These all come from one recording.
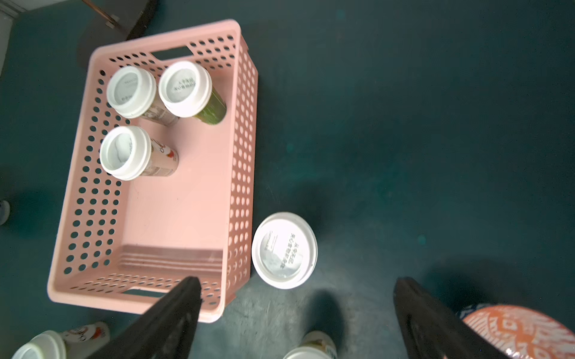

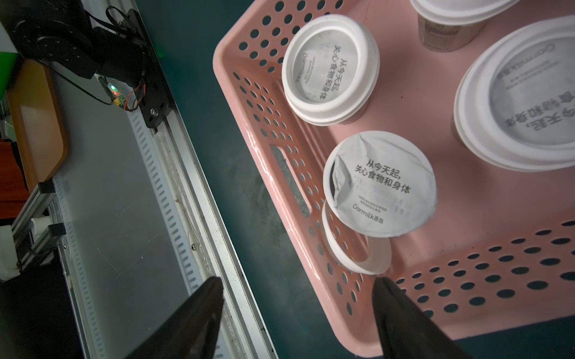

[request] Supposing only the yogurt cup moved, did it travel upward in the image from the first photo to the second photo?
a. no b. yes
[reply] b
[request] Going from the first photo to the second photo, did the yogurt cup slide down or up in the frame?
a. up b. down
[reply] a
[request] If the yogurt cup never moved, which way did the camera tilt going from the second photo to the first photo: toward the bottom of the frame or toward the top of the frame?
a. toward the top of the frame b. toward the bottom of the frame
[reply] a
